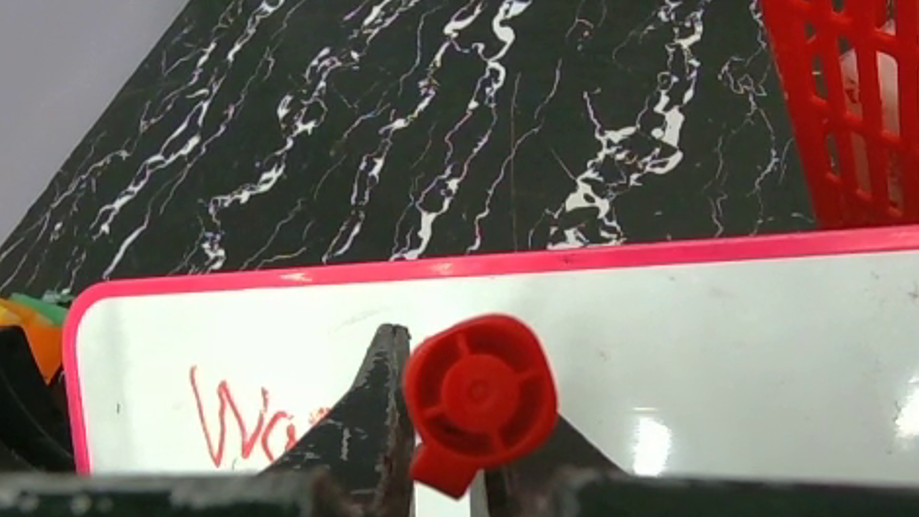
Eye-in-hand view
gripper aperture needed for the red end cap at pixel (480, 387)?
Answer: 14 millimetres
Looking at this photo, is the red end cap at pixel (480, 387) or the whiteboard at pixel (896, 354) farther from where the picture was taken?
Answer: the whiteboard
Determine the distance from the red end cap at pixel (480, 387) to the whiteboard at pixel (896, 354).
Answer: 147 millimetres
